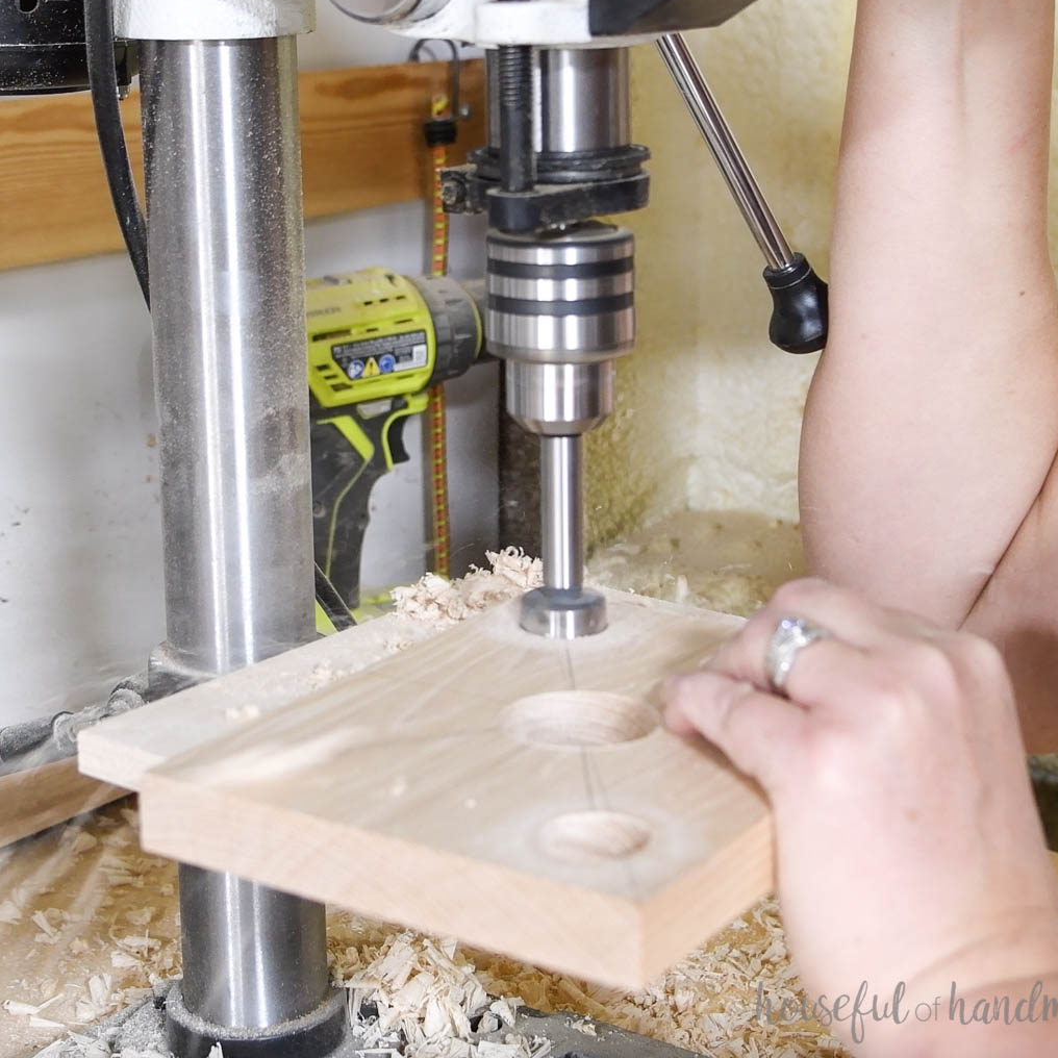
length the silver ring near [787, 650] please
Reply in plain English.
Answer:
The estimated length of the silver ring near [787, 650] is 1.8 cm.
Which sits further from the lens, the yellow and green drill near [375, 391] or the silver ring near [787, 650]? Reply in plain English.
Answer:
Of the pair the silver ring near [787, 650] and the yellow and green drill near [375, 391], the one farther out is the yellow and green drill.
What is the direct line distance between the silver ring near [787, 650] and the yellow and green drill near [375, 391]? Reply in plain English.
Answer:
A straight line from the silver ring near [787, 650] to the yellow and green drill near [375, 391] would be 59.7 cm long.
